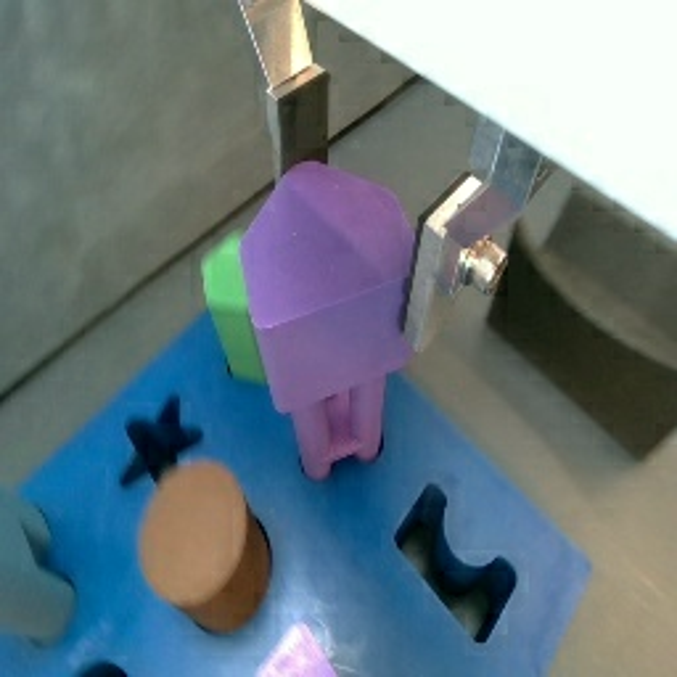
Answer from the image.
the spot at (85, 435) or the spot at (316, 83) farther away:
spot at (85, 435)
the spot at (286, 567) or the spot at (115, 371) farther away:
spot at (115, 371)
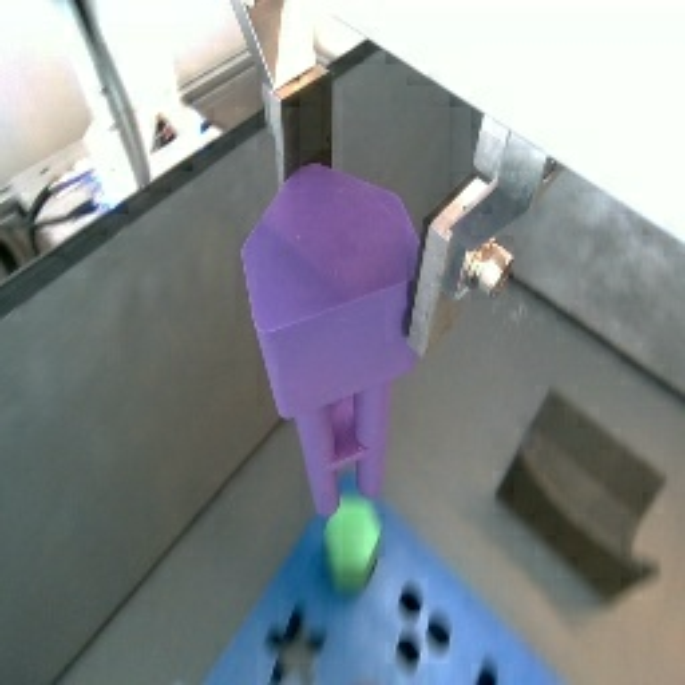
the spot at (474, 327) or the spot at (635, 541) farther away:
spot at (474, 327)
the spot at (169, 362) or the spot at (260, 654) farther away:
spot at (169, 362)
